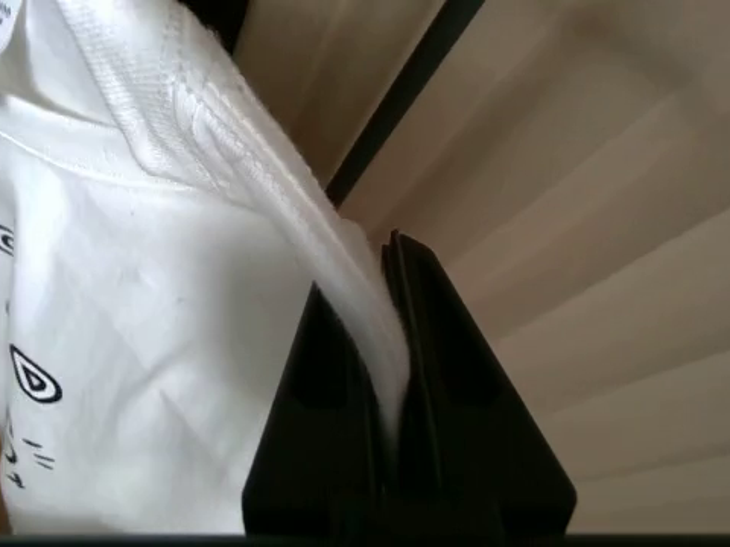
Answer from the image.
What's the depth of the surface at 274,88 in this frame? In mm, please. Tell me briefly. Answer: Maybe 729 mm.
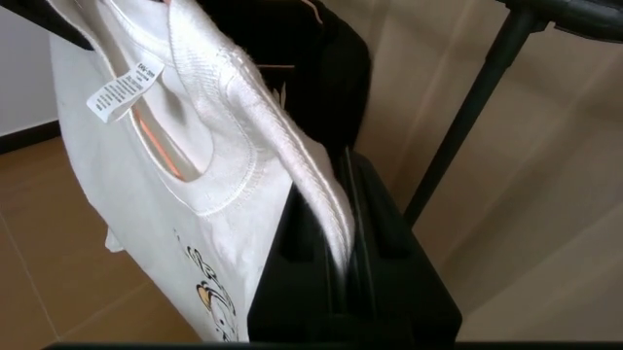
What's the depth of the surface at 529,24 in this frame? In mm, please. Tell me briefly. Answer: Maybe 246 mm.
